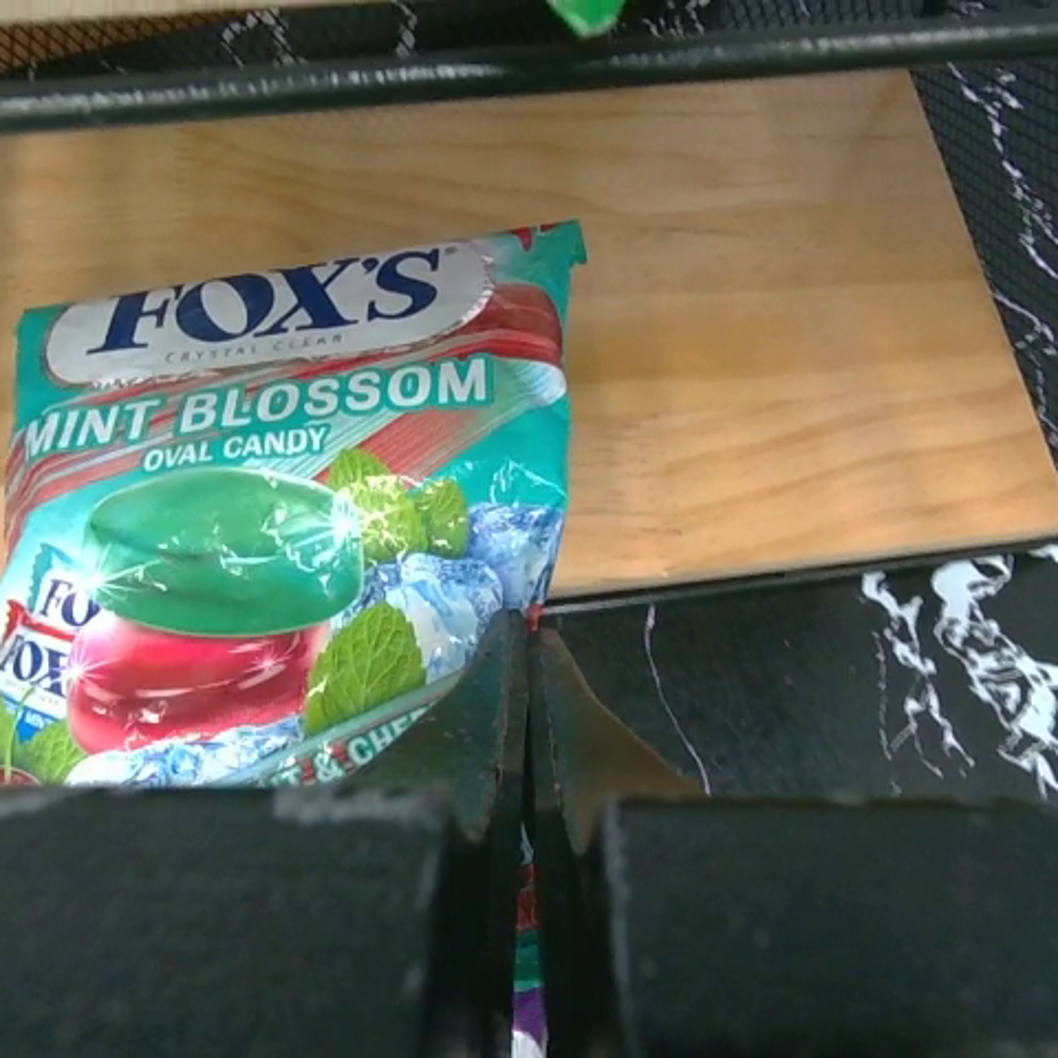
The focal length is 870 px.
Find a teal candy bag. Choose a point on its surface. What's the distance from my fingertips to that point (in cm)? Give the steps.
Where the fingertips would meet: at (527, 651), depth ~ 14.9 cm
Teal candy bag: at (287, 483), depth ~ 15.9 cm
Forward = object depth - fingertip depth = 15.9 - 14.9 = 1.0 cm
Right of the fingertips ~ -4.4 cm
Down from the fingertips ~ -2.9 cm
Distance = sqrt(forward**2 + right**2 + down**2) = sqrt(1.0**2 + (-4.4)**2 + (-2.9)**2) = 5.4 cm
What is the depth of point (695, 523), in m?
0.207
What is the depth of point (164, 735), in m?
0.150
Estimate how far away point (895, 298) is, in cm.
23.1
